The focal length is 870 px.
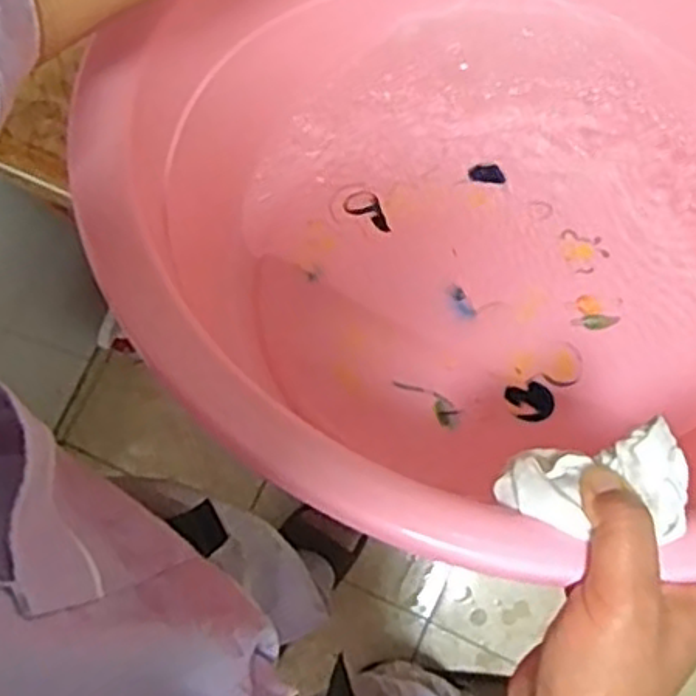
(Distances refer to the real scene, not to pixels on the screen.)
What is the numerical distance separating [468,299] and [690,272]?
0.535 feet

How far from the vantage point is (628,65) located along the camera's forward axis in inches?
23.70

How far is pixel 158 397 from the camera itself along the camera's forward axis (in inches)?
57.85

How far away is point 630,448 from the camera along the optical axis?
0.340 meters

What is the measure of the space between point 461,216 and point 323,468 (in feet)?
1.101

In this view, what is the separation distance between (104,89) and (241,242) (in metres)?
0.189

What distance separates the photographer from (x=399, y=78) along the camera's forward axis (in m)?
0.641

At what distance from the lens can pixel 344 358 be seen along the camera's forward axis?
0.582m

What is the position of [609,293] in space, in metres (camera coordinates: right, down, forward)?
(0.190, -0.041, 0.613)

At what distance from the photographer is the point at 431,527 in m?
0.344

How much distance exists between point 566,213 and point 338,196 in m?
0.170

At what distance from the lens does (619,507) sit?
1.056 ft

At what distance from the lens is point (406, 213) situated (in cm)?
63.4

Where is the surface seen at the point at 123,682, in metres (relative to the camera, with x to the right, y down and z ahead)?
(-0.067, 0.101, 0.282)

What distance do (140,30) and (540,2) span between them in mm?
298

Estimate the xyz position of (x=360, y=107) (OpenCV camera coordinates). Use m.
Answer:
(0.011, -0.182, 0.645)

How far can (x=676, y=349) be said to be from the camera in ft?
1.928

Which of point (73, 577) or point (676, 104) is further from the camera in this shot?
point (676, 104)

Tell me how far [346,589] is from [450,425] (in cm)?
90.3

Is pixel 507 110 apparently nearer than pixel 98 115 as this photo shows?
No

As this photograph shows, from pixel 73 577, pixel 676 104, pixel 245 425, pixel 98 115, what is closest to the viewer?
pixel 73 577

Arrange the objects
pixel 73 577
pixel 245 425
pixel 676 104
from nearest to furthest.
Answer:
pixel 73 577 < pixel 245 425 < pixel 676 104
